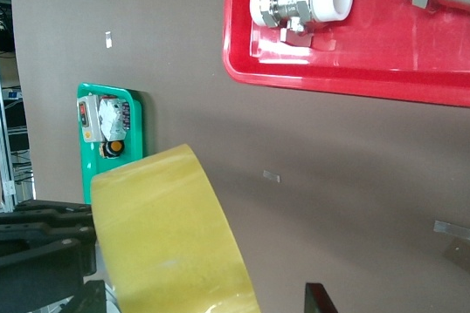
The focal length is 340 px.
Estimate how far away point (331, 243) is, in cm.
39.7
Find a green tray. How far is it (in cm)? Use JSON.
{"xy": [93, 165], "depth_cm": 82.3}
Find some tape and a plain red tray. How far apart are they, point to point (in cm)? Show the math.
Tape: pixel (173, 261), depth ≈ 16.0 cm
Plain red tray: pixel (395, 50), depth ≈ 31.0 cm
Gap in the image plane ≈ 23.5 cm
Depth gap = 31.0 - 16.0 = 15.0 cm
Total distance = √(gap in the image plane² + depth gap²) = √(23.5² + 15.0²) = 27.9 cm
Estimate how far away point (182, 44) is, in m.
0.53
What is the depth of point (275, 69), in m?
0.41
